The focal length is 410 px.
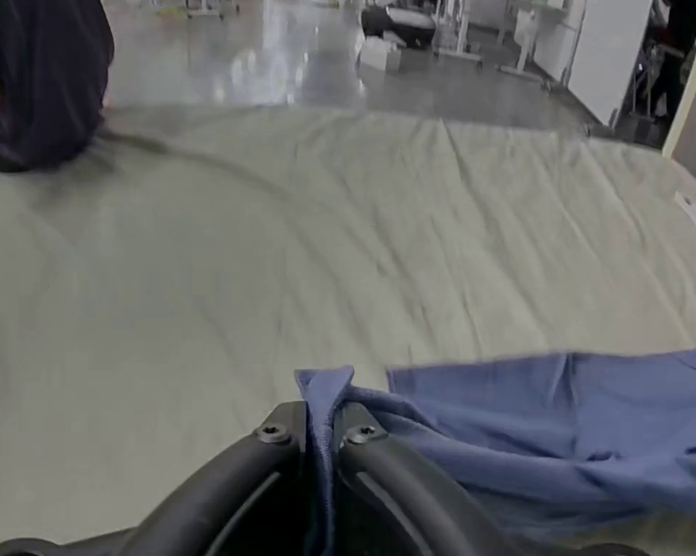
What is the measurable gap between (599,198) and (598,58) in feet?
8.65

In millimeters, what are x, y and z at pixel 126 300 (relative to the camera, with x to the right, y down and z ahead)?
(-251, 31, 425)

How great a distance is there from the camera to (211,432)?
1.097ft

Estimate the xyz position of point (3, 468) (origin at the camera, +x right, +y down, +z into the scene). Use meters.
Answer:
(-0.302, 0.186, 0.260)

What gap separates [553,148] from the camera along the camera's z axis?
0.86 m

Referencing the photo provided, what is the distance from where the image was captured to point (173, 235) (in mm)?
514

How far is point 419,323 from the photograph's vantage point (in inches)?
17.72

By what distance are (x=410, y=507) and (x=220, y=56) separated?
359.7 centimetres

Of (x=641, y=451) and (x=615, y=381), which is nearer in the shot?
(x=641, y=451)

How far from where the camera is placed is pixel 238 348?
1.316 feet

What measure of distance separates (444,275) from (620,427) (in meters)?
0.28

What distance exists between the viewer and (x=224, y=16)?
4.25 m

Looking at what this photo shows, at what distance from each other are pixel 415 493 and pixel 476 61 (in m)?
4.15

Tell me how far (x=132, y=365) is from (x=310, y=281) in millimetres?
219

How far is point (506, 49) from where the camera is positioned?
4020 mm

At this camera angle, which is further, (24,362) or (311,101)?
(311,101)

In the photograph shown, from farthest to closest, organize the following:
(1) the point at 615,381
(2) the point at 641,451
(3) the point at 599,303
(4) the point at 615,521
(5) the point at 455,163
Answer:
(5) the point at 455,163 > (3) the point at 599,303 > (1) the point at 615,381 > (2) the point at 641,451 > (4) the point at 615,521

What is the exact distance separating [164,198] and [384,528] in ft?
1.95

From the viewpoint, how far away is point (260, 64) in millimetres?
2833

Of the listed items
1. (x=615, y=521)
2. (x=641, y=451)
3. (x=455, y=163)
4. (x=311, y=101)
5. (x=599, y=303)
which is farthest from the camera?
(x=311, y=101)

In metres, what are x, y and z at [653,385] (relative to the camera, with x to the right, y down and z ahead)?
(0.364, 0.138, 0.400)

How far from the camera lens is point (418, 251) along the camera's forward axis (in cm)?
53.9

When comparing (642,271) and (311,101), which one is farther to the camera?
(311,101)
